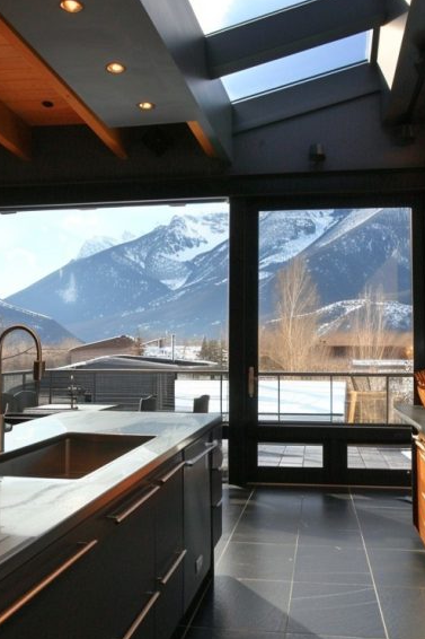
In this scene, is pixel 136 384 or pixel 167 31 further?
pixel 136 384

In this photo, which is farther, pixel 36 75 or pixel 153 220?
pixel 153 220

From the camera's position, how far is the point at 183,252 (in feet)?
16.4

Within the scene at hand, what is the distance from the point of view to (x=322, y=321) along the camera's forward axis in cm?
456

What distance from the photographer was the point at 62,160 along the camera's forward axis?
4840mm

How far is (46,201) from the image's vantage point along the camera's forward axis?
4934 mm

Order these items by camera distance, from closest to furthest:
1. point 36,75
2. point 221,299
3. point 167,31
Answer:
1. point 167,31
2. point 36,75
3. point 221,299

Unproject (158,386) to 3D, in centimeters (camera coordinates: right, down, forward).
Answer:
(-50, 64, 510)

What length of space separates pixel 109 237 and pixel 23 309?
118 cm

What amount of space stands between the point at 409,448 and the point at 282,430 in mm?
1096

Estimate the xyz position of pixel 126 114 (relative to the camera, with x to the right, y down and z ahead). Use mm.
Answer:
(-608, -1485, 3917)

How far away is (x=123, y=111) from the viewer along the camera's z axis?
3.86 metres

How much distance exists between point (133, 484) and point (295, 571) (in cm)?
164

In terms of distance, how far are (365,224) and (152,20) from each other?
253 centimetres

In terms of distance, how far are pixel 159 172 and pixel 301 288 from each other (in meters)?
1.59

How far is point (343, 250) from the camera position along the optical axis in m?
4.55

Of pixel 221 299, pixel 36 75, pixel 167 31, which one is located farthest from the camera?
pixel 221 299

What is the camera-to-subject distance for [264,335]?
4652 millimetres

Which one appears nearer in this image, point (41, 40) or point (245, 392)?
point (41, 40)

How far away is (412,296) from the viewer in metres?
4.31

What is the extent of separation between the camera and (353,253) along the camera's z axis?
4.53 metres

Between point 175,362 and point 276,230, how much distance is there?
1.55 metres

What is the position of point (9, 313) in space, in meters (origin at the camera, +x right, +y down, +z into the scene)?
(-2.00, -0.06, 5.51)
